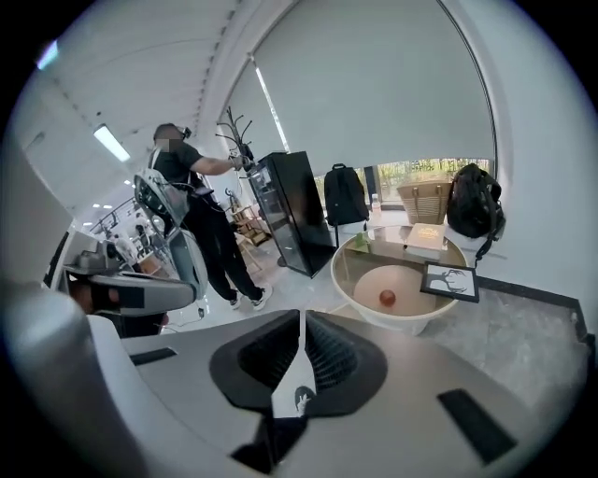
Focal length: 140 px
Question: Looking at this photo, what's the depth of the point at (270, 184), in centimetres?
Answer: About 106.2 cm

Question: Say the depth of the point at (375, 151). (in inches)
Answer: About 37.4 in

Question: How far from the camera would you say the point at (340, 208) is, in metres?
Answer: About 1.208 m

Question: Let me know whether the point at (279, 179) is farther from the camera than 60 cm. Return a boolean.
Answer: True

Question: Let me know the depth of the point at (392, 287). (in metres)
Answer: About 0.746 m

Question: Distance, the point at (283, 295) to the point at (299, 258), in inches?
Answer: About 15.8 in

